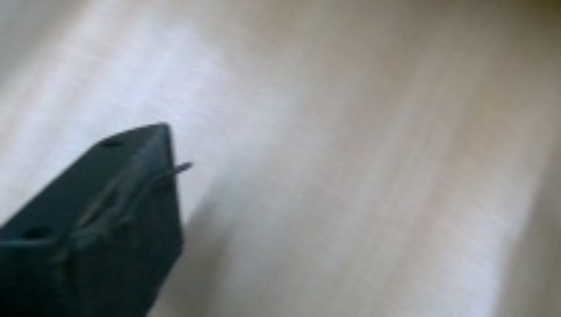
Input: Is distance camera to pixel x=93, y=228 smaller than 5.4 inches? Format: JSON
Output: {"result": true}
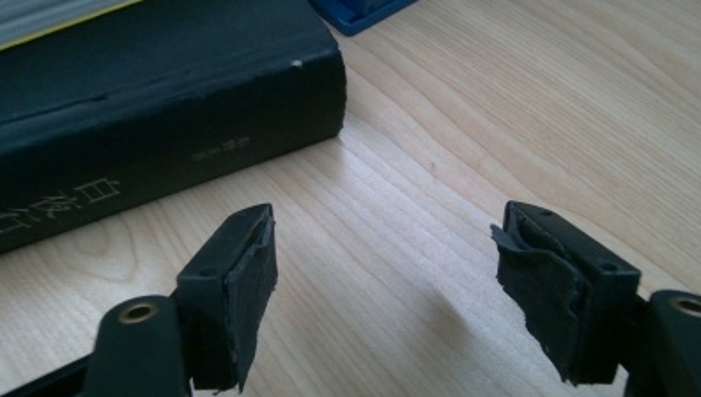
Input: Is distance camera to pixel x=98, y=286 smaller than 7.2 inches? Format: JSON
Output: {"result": true}
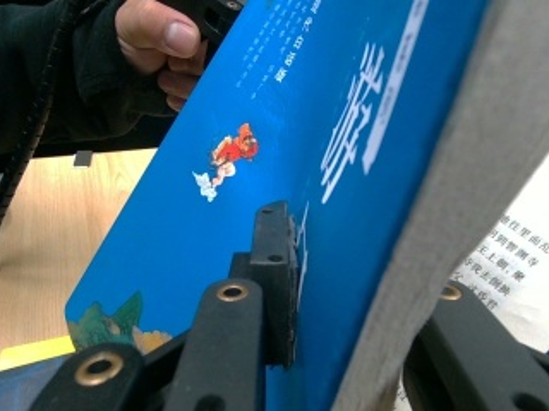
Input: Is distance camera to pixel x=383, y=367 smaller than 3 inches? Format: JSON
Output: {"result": true}
